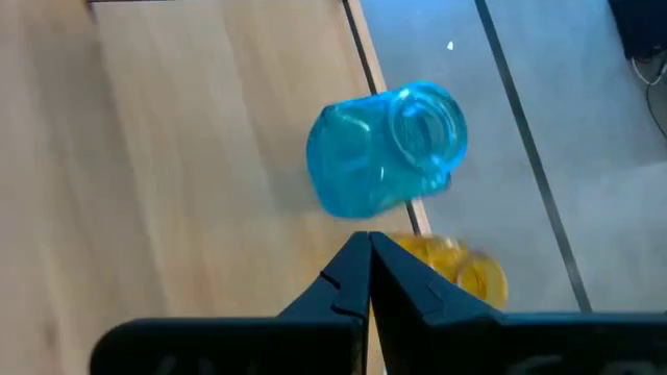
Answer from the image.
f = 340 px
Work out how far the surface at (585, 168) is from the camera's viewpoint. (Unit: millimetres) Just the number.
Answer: 1723
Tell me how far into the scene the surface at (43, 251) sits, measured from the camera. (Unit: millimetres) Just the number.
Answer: 237
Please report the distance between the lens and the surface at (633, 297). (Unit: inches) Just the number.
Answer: 66.0
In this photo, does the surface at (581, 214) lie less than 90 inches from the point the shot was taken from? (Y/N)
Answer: Y
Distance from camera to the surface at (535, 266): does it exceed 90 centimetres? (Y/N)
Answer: Y
